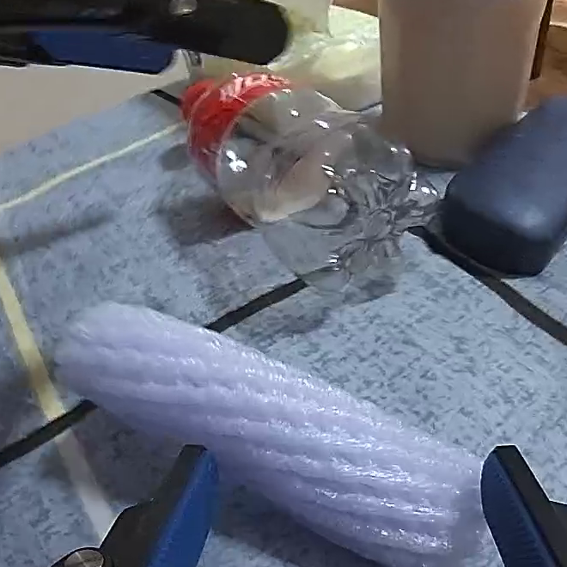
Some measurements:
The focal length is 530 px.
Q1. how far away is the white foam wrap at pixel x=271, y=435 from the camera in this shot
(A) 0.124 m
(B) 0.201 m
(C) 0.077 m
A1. A

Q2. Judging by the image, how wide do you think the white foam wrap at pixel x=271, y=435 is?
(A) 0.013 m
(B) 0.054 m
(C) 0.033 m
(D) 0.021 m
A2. C

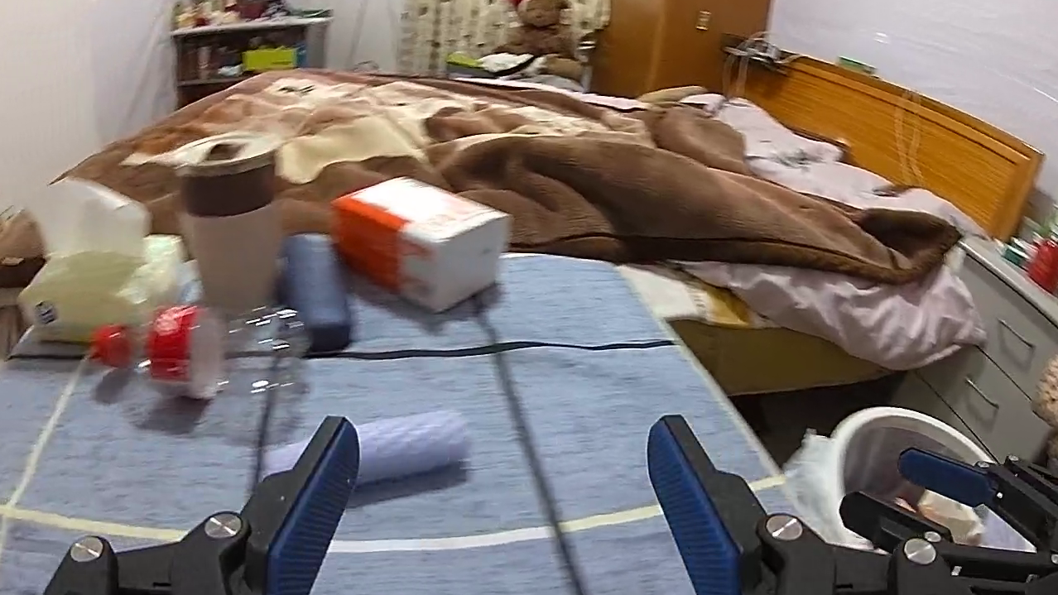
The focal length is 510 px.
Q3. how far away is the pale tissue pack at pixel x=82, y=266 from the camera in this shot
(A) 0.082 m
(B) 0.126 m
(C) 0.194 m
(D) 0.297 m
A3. D

